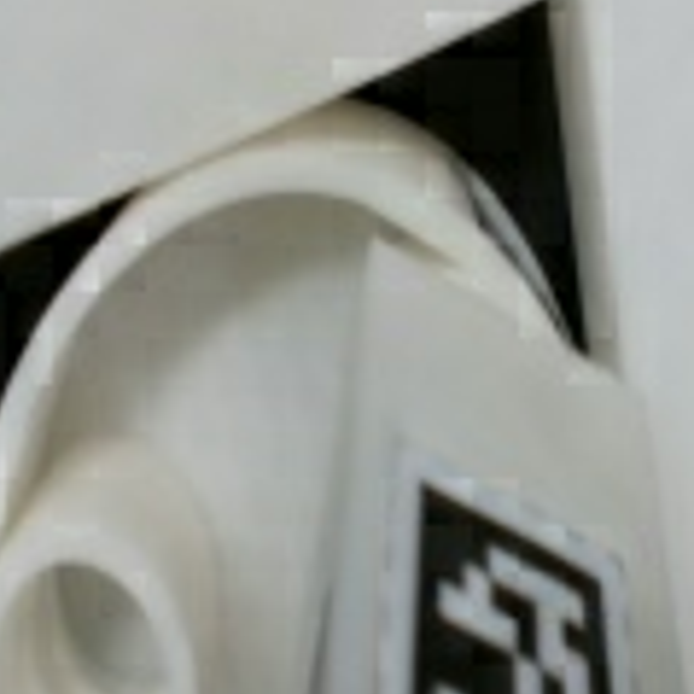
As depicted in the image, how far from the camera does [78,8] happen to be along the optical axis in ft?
0.395

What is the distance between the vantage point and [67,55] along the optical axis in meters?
0.121

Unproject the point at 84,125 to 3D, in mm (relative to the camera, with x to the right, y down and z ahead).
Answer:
(-33, -16, 123)

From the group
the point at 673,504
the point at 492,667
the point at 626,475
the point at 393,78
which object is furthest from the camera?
the point at 393,78

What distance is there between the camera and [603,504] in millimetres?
99

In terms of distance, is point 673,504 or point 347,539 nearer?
point 347,539

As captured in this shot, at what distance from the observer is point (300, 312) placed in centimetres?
14.6

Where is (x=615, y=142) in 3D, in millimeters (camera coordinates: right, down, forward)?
(36, -15, 121)

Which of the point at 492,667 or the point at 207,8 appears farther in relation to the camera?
the point at 207,8

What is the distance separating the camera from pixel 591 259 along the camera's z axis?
0.135m

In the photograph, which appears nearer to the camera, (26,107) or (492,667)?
(492,667)

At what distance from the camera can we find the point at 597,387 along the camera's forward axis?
0.109m

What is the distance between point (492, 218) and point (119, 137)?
57mm

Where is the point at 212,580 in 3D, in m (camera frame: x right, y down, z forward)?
(-0.021, 0.021, 0.150)

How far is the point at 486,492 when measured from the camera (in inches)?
3.67

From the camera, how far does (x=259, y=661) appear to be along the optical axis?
0.156 m

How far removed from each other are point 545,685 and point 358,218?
0.068m

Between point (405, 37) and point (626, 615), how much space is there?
0.052 m

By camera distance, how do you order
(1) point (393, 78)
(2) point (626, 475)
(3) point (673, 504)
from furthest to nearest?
(1) point (393, 78) → (3) point (673, 504) → (2) point (626, 475)

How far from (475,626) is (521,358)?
0.027 meters

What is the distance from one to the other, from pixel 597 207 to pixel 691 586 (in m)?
0.035

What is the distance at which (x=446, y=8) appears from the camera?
0.392 feet
